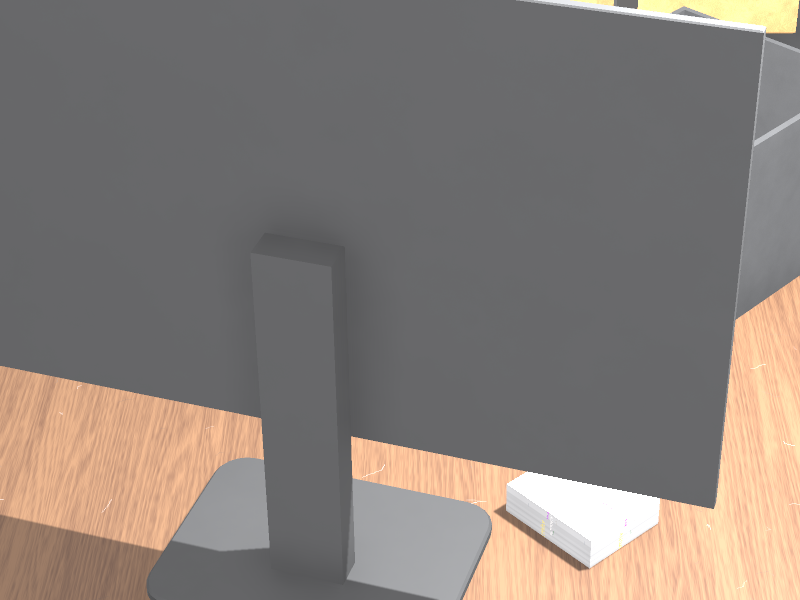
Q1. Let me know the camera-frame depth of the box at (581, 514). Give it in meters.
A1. 1.40 m

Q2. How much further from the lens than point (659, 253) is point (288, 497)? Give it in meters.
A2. 0.17 m

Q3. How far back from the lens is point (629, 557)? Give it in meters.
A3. 1.40 m

